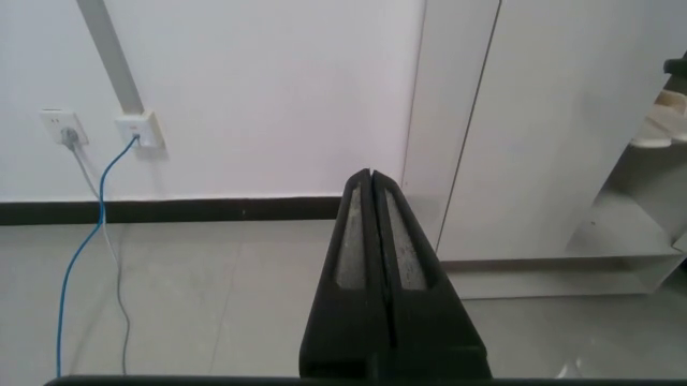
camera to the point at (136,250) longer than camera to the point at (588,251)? yes
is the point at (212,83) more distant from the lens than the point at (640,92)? yes
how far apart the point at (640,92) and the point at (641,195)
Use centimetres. 36.0
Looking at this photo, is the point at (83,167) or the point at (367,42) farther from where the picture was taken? point at (83,167)
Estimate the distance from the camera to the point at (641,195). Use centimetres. 68.5
